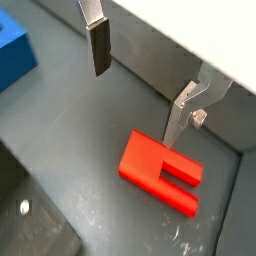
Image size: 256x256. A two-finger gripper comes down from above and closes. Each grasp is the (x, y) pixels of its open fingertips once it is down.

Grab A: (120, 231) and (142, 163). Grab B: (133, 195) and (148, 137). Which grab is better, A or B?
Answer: B

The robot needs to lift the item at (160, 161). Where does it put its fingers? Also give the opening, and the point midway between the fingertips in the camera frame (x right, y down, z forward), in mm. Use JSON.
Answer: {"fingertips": [[149, 207], [166, 144]], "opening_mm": 75, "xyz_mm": [46, 46, 212]}

